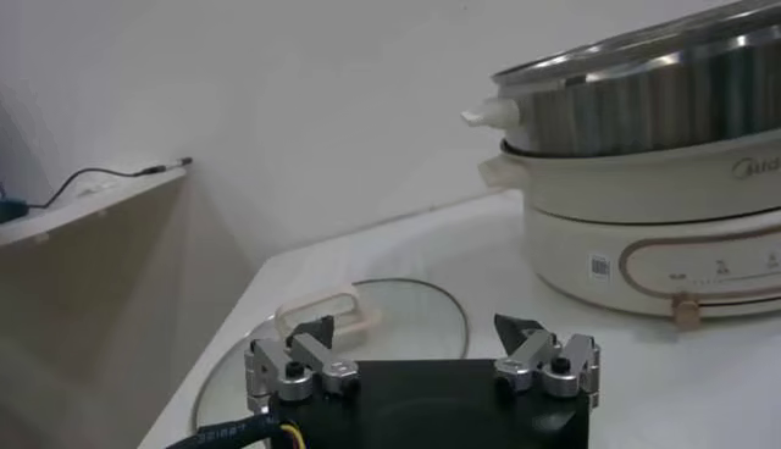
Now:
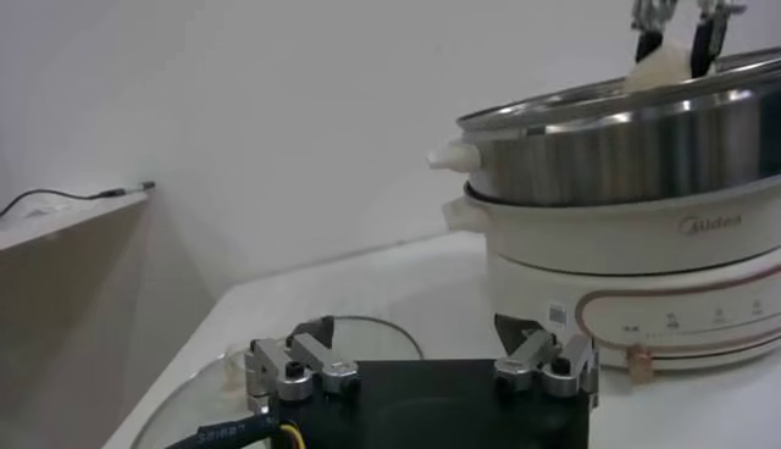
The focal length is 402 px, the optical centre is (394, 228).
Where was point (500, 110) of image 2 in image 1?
[538, 64]
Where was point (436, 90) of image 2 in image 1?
[464, 51]
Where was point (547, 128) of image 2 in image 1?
[587, 77]
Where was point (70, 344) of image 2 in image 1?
[126, 315]
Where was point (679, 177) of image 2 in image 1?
[732, 118]
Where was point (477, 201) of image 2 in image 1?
[515, 157]
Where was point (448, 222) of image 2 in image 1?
[486, 181]
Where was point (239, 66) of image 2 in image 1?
[266, 38]
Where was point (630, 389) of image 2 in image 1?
[675, 337]
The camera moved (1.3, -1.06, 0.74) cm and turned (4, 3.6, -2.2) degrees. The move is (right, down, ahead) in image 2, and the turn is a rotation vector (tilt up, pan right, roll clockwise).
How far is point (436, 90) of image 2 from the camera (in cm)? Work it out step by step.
Same point in image 1: (464, 51)
Lens distortion: small
With the camera's turn undone = (464, 51) rotated by (-4, -3.6, 2.2) degrees = (443, 87)
Shift in x = 443 − 436 = 7 px, too small to triangulate
Estimated depth ≈ 69.7 cm
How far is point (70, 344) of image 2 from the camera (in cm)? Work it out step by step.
Same point in image 1: (126, 315)
Lens distortion: small
With the camera's turn undone = (126, 315) rotated by (-4, -3.6, 2.2) degrees = (79, 338)
Shift in x = 79 − 70 = 9 px, too small to triangulate
Estimated depth ≈ 78.3 cm
